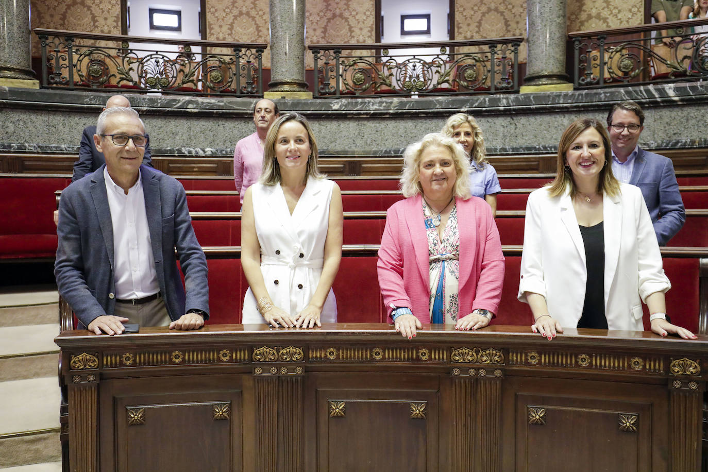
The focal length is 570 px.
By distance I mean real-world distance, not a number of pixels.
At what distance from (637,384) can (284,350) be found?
86 cm

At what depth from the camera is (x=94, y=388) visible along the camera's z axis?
1366 millimetres

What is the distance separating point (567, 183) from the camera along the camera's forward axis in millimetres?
1666

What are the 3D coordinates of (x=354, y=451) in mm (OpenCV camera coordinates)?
(1, 536, 1431)

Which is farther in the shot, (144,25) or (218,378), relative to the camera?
(144,25)

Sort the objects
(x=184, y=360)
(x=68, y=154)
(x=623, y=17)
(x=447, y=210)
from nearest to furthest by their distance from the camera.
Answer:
(x=184, y=360) < (x=447, y=210) < (x=68, y=154) < (x=623, y=17)

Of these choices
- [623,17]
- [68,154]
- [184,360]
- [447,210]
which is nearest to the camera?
[184,360]

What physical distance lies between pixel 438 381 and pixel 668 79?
4726 millimetres

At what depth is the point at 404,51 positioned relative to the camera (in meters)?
8.44

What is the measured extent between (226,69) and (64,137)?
250 cm

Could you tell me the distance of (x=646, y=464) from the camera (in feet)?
4.39

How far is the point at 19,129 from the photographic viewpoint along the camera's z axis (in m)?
4.73

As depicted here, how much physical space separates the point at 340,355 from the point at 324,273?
0.36 meters

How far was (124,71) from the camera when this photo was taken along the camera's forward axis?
534 centimetres

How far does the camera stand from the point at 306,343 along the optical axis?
4.77ft

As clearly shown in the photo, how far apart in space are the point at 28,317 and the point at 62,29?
5.77m

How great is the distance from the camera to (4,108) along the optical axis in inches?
184

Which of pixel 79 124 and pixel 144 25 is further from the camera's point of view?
pixel 144 25

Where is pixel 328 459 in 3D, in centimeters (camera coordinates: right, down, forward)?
(-6, 56, 144)

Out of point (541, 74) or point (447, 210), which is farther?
point (541, 74)

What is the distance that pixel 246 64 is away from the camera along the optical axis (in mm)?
5621

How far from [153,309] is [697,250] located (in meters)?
1.83

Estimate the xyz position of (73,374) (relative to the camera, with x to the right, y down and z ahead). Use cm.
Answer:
(-66, 33, 136)
